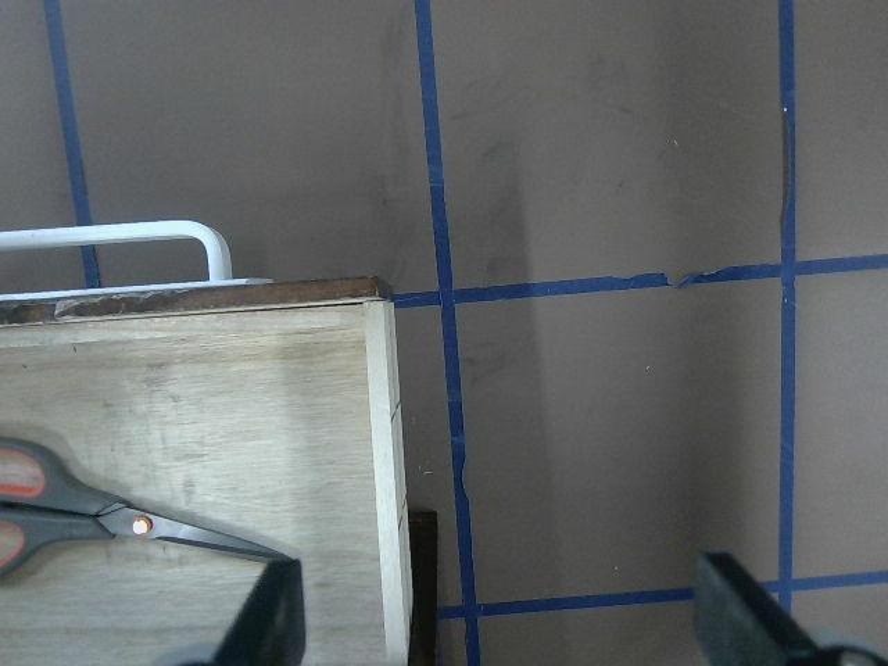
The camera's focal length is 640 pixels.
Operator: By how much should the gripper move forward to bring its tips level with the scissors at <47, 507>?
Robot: About 0.177 metres, forward only.
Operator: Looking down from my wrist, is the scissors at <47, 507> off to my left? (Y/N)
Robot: Y
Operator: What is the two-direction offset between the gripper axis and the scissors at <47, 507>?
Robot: Move 0.225 metres to the left and 0.051 metres down.
